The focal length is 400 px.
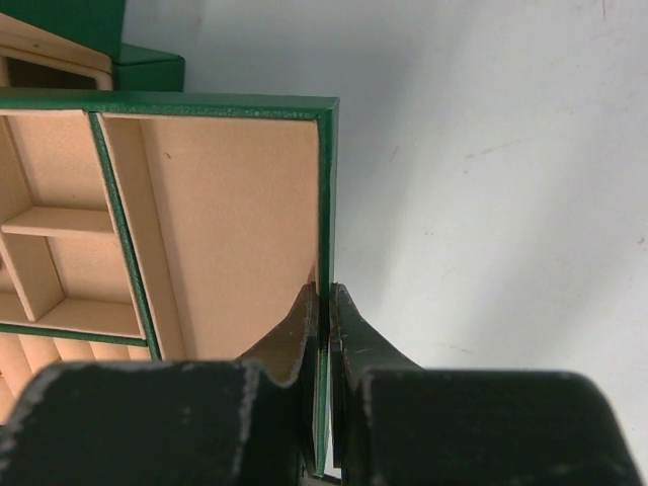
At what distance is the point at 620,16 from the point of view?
17.2 cm

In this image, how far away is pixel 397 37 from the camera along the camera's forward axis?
7.39 inches

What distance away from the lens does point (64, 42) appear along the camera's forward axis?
0.432ft

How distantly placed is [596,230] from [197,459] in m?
0.246

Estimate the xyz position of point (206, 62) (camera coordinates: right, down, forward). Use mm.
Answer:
(-64, -96, 205)

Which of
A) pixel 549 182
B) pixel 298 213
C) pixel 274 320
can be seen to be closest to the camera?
pixel 298 213

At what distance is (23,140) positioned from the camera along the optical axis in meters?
0.138

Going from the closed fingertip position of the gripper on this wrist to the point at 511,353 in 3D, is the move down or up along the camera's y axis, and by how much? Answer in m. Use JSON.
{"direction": "down", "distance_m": 0.055}

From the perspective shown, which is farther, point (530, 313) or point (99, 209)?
point (530, 313)

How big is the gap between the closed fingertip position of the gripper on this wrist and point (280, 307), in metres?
0.021

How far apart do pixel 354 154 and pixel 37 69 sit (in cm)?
14.1

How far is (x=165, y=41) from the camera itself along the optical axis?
203mm

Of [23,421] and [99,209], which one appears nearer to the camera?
[23,421]

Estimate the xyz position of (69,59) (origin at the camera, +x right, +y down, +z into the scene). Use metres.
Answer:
(-0.091, -0.066, 0.138)

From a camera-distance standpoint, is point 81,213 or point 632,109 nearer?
point 81,213

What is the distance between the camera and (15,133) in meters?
0.137

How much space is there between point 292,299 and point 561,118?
159mm

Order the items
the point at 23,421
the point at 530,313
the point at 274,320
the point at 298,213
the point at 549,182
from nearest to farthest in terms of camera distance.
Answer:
the point at 23,421 < the point at 298,213 < the point at 274,320 < the point at 549,182 < the point at 530,313

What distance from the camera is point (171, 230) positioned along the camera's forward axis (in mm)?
145

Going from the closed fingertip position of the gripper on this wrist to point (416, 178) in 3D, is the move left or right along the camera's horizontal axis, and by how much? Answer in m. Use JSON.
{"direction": "right", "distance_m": 0.050}

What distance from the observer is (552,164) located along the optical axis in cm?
20.4

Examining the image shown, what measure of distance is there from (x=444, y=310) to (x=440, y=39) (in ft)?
0.513

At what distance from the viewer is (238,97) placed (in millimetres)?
121

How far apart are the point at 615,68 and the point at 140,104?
20.2cm

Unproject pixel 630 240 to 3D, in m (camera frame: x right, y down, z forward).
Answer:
(0.167, -0.003, 0.216)

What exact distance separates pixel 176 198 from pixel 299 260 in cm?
4.9

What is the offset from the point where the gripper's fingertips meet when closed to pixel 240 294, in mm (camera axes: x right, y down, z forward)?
(-34, 2, 7)
